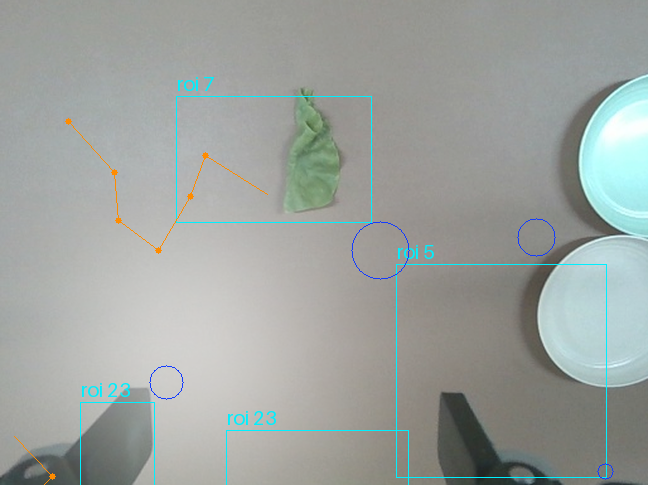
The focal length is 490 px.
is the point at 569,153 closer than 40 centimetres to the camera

no

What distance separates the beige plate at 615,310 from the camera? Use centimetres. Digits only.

62.4

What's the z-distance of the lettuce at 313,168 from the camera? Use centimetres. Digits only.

60.1

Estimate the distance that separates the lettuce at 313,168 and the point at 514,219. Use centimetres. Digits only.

26.3

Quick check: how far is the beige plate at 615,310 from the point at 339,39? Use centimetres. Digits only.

49.0

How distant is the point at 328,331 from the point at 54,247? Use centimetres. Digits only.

37.3

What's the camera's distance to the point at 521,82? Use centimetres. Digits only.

58.9

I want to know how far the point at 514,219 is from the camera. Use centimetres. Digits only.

61.6

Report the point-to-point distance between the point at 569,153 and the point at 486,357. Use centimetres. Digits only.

28.2

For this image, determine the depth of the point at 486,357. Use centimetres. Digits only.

64.7

